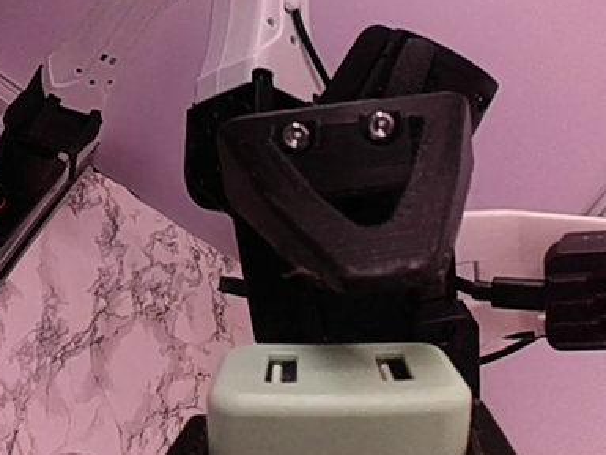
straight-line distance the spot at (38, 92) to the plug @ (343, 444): 49.2 centimetres
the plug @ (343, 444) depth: 7.3 centimetres
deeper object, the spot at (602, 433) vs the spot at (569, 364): the spot at (569, 364)
